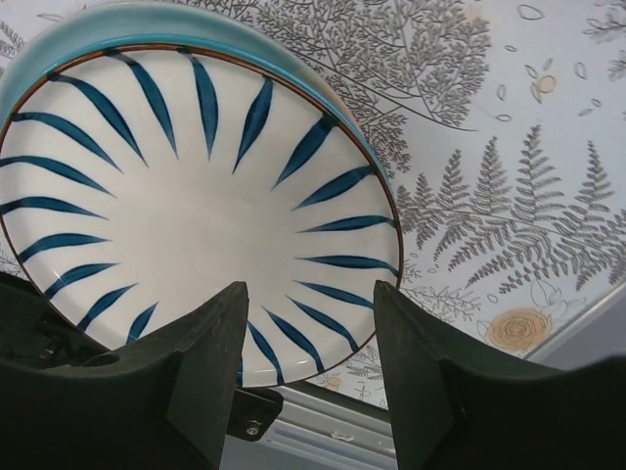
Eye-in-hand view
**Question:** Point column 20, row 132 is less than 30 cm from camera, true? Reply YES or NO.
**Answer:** YES

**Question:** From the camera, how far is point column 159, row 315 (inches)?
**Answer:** Its depth is about 9.3 in.

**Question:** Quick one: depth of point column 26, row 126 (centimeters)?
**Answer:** That's 16.6 cm.

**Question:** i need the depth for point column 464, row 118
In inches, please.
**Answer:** It's about 7.3 in away.

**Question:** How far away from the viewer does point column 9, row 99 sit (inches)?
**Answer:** Its depth is about 6.5 in.

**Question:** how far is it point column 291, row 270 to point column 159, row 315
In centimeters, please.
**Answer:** Roughly 9.3 cm.

